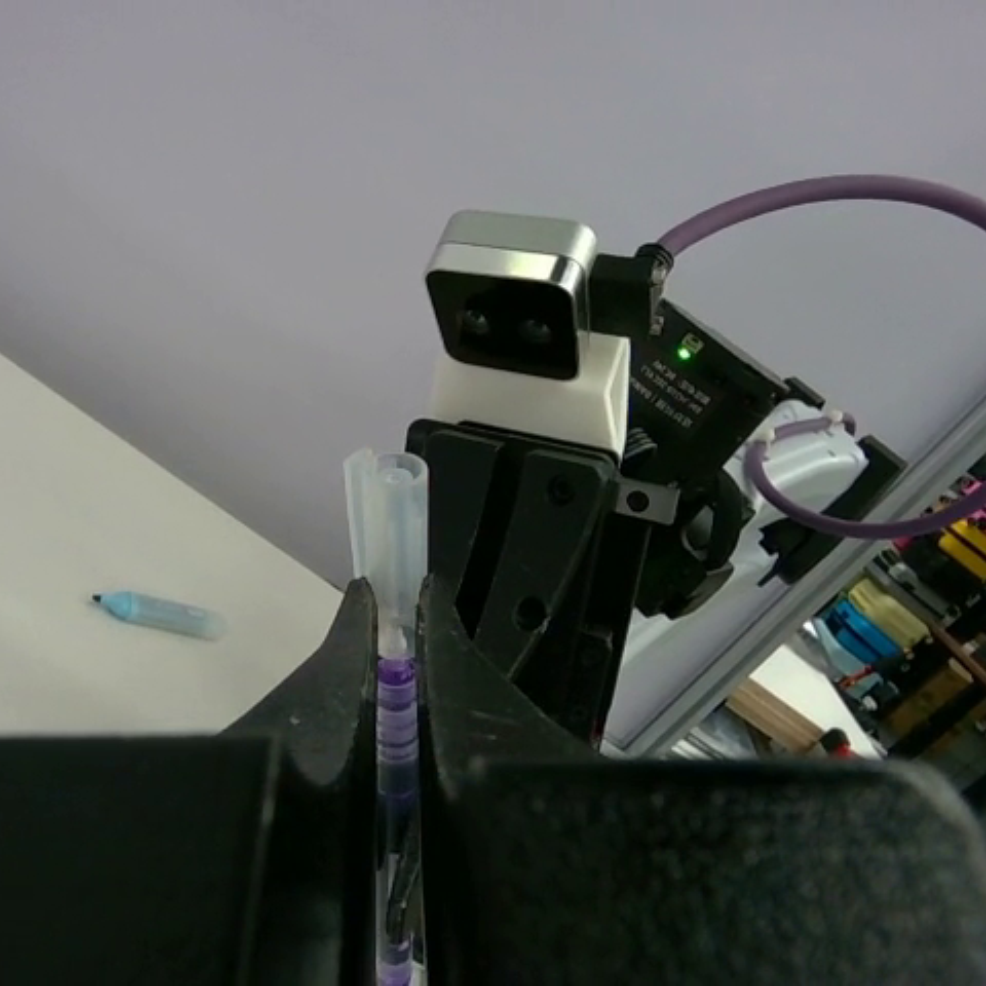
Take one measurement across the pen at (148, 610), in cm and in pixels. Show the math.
Actual size ≈ 10.4 cm
Edges: (93, 598), (227, 628)
Size in pixels = sqrt((227 - 93)^2 + (628 - 598)^2) = 137 px
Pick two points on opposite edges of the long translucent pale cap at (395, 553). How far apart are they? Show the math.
Actual size ≈ 1.3 cm
Edges: (352, 553), (426, 553)
Size in pixels = 426 - 352 = 74 px
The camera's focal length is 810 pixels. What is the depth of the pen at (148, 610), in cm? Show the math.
Distance = focal length * actual size / size in pixels = 810 * 10.4 / 137 = 61.5 cm
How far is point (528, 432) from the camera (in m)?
0.23
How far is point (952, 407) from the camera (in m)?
0.71
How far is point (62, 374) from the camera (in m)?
0.82
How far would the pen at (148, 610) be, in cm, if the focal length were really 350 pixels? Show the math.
Distance = focal length * actual size / size in pixels = 350 * 10.4 / 137 = 26.6 cm
